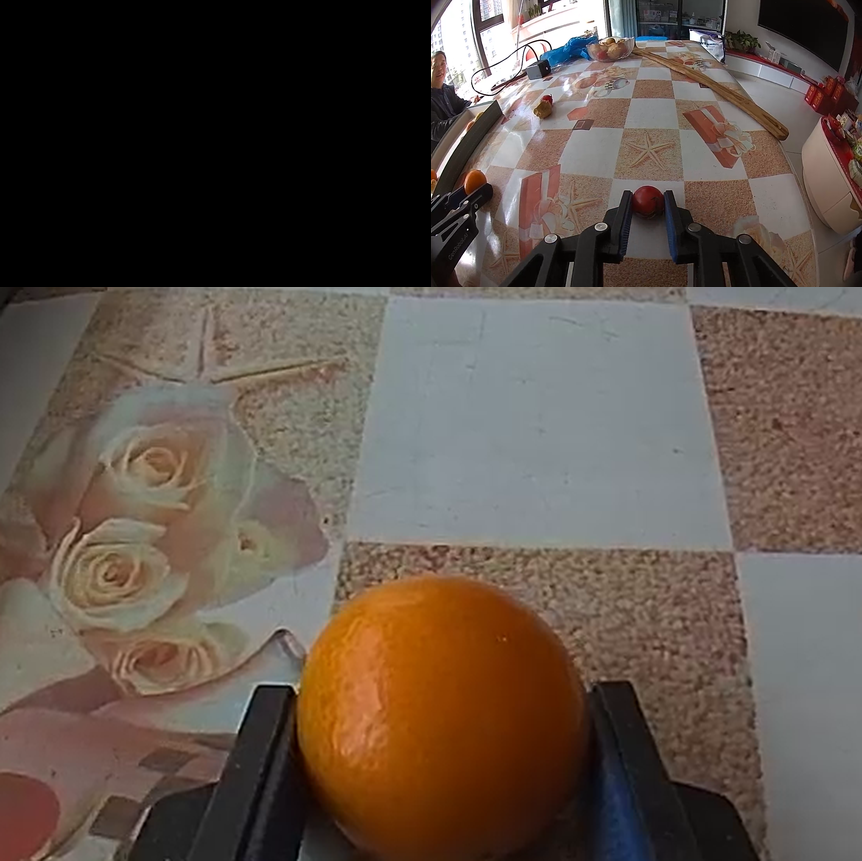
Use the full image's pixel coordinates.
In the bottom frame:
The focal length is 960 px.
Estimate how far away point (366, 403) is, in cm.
17.3
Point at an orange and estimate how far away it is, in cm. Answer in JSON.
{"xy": [441, 728], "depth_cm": 9.7}
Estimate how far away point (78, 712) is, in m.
0.129
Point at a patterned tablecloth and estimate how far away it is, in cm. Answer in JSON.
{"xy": [542, 444], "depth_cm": 16.5}
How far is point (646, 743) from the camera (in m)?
0.103
